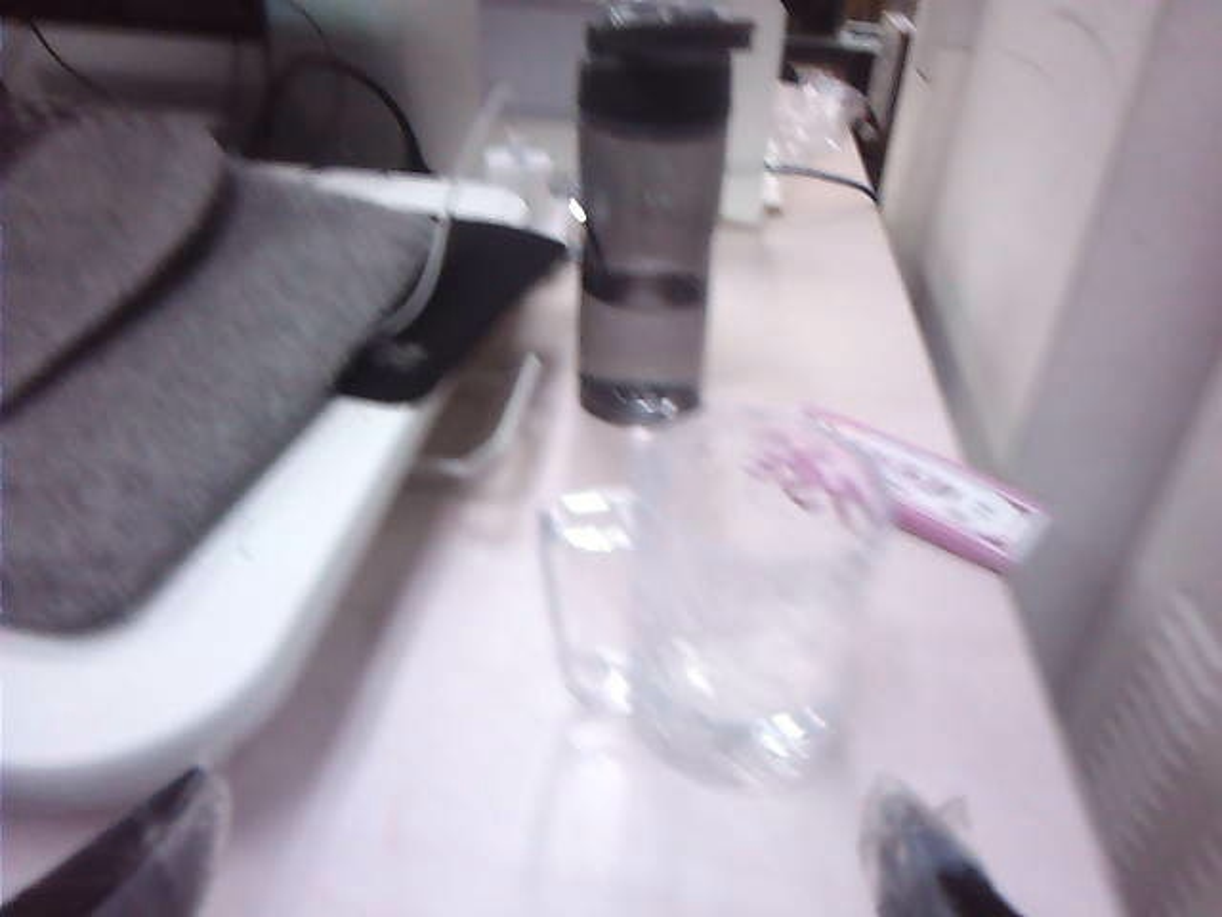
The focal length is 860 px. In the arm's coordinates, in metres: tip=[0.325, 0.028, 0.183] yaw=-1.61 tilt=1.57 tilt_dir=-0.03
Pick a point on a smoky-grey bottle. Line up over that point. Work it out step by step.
Smoky-grey bottle: pixel (655, 67)
Spot straight below the gripper: below the picture
Error right in the picture ≈ 0.018 m
Error up in the picture ≈ 0.334 m
Picture right, in the arm's axes = (cos(yaw), sin(yaw)) = (cos(-1.61), sin(-1.61)) = (-0.039, -0.999)
Picture up, in the arm's axes = (-sin(yaw), cos(yaw)) = (0.999, -0.039)
Move = error right · picture right + error up · picture up = 0.018 · (-0.039, -0.999) + 0.334 · (0.999, -0.039) = (0.333, -0.031) m
Target = tip + move = (0.325, 0.028) + (0.333, -0.031) = (0.658, -0.003) m
Length of the move = √(0.333² + (-0.031)²) = 0.334 m
Lined up before moving (within 0.02 m)? 0.334 ≥ 0.02, so no
